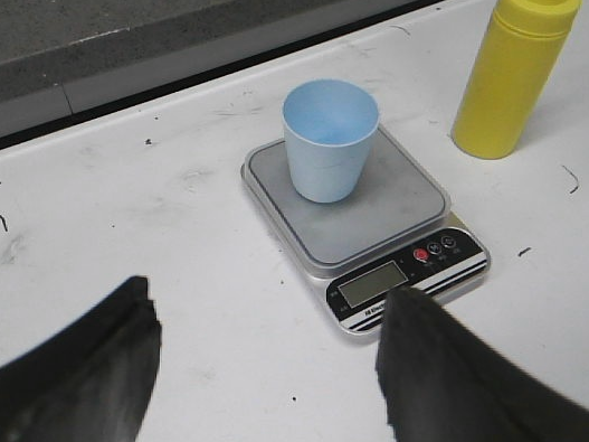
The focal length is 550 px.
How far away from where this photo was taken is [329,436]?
1.278 feet

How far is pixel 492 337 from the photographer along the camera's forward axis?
0.44 m

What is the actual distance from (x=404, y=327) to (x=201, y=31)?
515 millimetres

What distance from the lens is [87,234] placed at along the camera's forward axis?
0.49m

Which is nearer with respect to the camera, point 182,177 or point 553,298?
point 553,298

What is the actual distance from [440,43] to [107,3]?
1.278 feet

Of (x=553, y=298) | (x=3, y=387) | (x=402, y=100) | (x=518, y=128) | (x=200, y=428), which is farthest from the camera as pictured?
(x=402, y=100)

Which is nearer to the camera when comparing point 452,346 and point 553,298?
point 452,346

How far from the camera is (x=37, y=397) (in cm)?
7.1

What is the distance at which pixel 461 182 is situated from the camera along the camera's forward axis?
0.53 meters

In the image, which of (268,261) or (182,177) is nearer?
(268,261)

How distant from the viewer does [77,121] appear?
579 mm

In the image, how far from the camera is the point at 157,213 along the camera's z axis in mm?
502

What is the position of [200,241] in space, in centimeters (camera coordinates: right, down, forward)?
(-8.3, 1.8, 48.4)

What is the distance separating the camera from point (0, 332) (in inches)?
16.85

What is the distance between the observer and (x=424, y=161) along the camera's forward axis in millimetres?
549

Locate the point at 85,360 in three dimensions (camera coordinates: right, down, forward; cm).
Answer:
(-3.1, 2.1, 8.2)

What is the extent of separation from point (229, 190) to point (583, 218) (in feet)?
1.07

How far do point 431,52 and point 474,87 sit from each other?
17.2 cm

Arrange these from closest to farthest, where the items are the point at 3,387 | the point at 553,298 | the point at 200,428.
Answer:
the point at 3,387 → the point at 200,428 → the point at 553,298

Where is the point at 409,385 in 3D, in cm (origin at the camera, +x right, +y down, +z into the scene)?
(2.2, 3.1, 10.6)

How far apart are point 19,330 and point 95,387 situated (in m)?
0.40

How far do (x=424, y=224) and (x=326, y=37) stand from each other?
0.32 m
